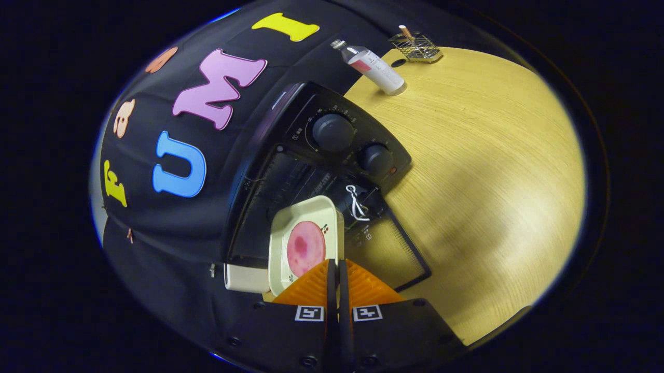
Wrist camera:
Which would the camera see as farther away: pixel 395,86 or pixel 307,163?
pixel 395,86
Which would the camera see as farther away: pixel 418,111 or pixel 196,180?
pixel 196,180
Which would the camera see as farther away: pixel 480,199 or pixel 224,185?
pixel 224,185
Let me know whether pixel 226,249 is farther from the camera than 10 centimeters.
yep
